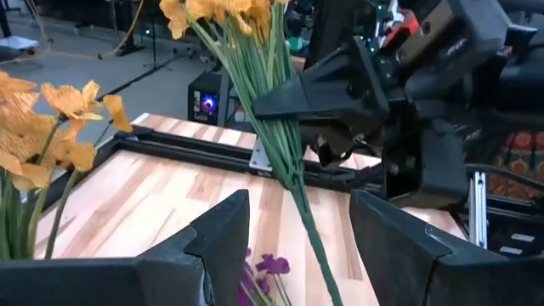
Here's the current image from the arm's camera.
Along the gripper's pointing direction, how far is the fingertip plane from the purple flower at (x=273, y=264)? Reply in plain English. Approx. 229 millimeters.
How far is the purple flower at (x=273, y=264) displaced sideways from the gripper fingers? Reply in plain English. It comes to 13 millimeters left.
